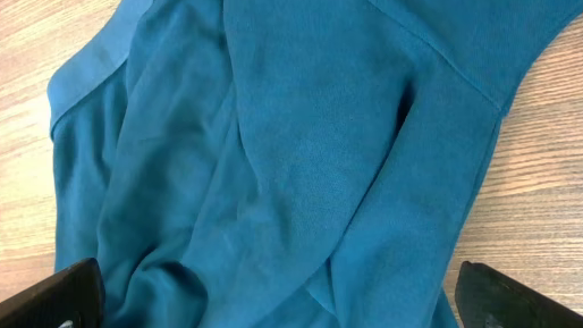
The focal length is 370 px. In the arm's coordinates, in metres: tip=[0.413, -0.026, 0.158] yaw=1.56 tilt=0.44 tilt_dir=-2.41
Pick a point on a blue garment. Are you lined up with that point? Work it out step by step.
Blue garment: pixel (282, 98)
Spot straight below the gripper: (362, 170)
Gap right in the picture ~ -0.057 m
Gap up in the picture ~ 0.047 m
Picture right, in the arm's axes = (cos(yaw), sin(yaw)) = (cos(1.56), sin(1.56)) = (0.011, 1.000)
Picture up, in the arm's axes = (-sin(yaw), cos(yaw)) = (-1.000, 0.011)
Move = gap right * picture right + gap up * picture up = -0.057 * (0.011, 1.000) + 0.047 * (-1.000, 0.011) = (-0.048, -0.056) m
New position = tip + move = (0.413, -0.026) + (-0.048, -0.056) = (0.365, -0.082) m
Length of the move = sqrt((-0.048)**2 + (-0.056)**2) = 0.074 m
Lined up (within 0.02 m)? 0.074 >= 0.02, so no
